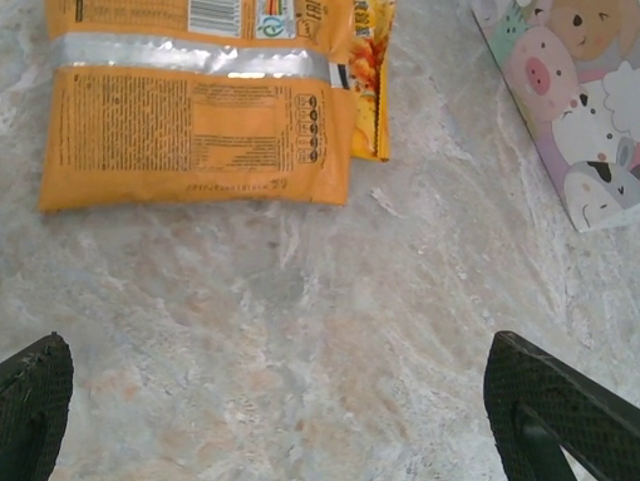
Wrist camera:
Looking at this photo, what's the depth of the white paper bag at (x=600, y=52)? Round it. Write numbers in words.
Thirty centimetres.
left or right for the white paper bag at (x=600, y=52)
Right.
Horizontal alignment with the large packet at (x=192, y=75) requires moving which way, left or right?
Left.
